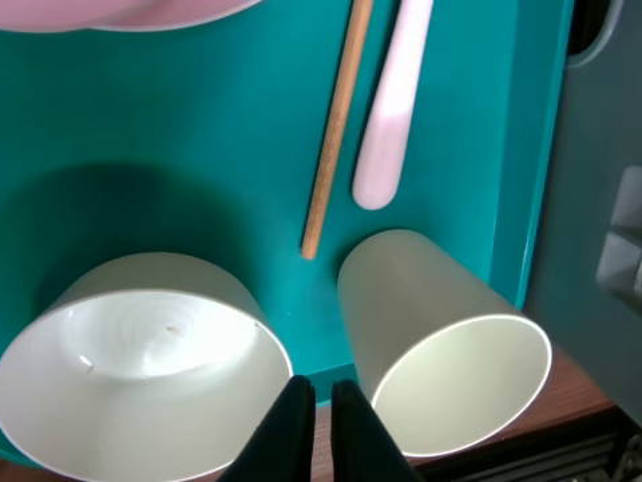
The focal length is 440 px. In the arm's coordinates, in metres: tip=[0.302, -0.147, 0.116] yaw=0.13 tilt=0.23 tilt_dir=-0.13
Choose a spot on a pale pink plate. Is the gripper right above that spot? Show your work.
Pale pink plate: pixel (142, 22)
Going straight down, the gripper lands at: (263, 190)
Gap right in the picture ≈ -0.036 m
Gap up in the picture ≈ 0.069 m
Picture right, in the arm's axes = (cos(yaw), sin(yaw)) = (cos(0.13), sin(0.13)) = (0.992, 0.130)
Picture up, in the arm's axes = (-sin(yaw), cos(yaw)) = (-0.130, 0.992)
Move = gap right × picture right + gap up × picture up = -0.036 × (0.992, 0.130) + 0.069 × (-0.130, 0.992) = (-0.045, 0.064) m
Target = tip + move = (0.302, -0.147) + (-0.045, 0.064) = (0.257, -0.083) m
Length of the move = √((-0.045)² + 0.064²) = 0.078 m
Lined up (within 0.02 m)? 0.078 ≥ 0.02, so no
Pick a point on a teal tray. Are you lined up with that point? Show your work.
Teal tray: pixel (98, 146)
Going straight down, the gripper lands at: (263, 190)
Gap right in the picture ≈ -0.064 m
Gap up in the picture ≈ 0.025 m
Picture right, in the arm's axes = (cos(yaw), sin(yaw)) = (cos(0.13), sin(0.13)) = (0.992, 0.130)
Picture up, in the arm's axes = (-sin(yaw), cos(yaw)) = (-0.130, 0.992)
Move = gap right × picture right + gap up × picture up = -0.064 × (0.992, 0.130) + 0.025 × (-0.130, 0.992) = (-0.067, 0.016) m
Target = tip + move = (0.302, -0.147) + (-0.067, 0.016) = (0.235, -0.131) m
Length of the move = √((-0.067)² + 0.016²) = 0.069 m
Lined up (within 0.02 m)? 0.069 ≥ 0.02, so no
